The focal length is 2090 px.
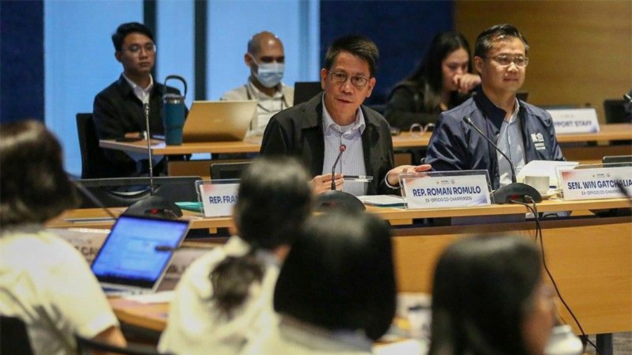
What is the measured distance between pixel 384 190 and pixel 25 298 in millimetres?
3695

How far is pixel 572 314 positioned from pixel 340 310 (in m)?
3.73

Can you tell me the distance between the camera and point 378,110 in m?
13.2

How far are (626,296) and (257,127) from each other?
4952mm

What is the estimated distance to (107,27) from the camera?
16784 millimetres

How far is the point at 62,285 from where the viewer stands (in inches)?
163

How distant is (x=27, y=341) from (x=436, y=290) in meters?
1.20

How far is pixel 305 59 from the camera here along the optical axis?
1777cm

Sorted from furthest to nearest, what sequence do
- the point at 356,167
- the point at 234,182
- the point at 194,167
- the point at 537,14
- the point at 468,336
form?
the point at 537,14 > the point at 194,167 > the point at 356,167 > the point at 234,182 > the point at 468,336

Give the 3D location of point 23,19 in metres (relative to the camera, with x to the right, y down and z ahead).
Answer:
(-2.24, -1.21, 16.03)

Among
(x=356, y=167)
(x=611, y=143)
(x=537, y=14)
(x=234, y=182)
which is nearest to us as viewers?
(x=234, y=182)

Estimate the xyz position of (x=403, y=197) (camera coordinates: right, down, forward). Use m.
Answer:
(0.29, 0.07, 6.87)

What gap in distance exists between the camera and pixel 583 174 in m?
7.10

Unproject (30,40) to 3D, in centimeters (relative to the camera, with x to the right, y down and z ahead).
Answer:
(-220, -106, 1612)

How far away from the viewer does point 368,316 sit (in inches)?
132

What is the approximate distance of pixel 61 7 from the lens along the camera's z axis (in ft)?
54.0

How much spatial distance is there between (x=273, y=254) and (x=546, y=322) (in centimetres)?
105

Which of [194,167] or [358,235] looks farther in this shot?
[194,167]

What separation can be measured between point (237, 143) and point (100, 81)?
6.15 meters

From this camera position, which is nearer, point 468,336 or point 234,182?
point 468,336

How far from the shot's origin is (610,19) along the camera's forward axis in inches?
622

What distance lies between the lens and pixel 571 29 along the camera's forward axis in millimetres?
16556
